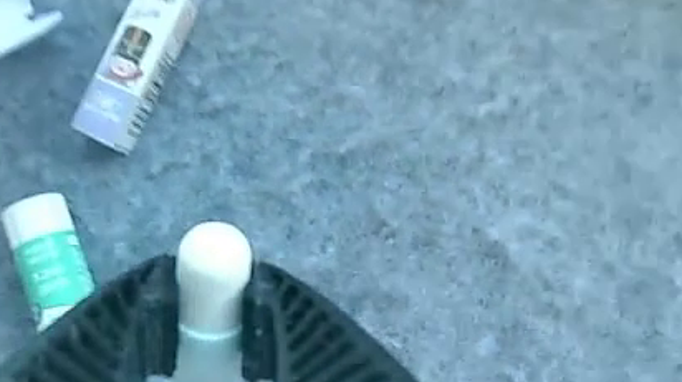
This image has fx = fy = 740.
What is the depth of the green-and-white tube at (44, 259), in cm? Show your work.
Physical size ≈ 2.0 cm
Edges: (17, 269), (81, 247)
Size in pixels = √((81 - 17)² + (269 - 247)²) = 68 px
Distance from the camera = focal length · physical size / size in pixels = 740 · 2.0 / 68 = 21.8 cm
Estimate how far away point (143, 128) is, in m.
0.243
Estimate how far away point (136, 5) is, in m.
0.239
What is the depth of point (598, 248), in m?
0.212
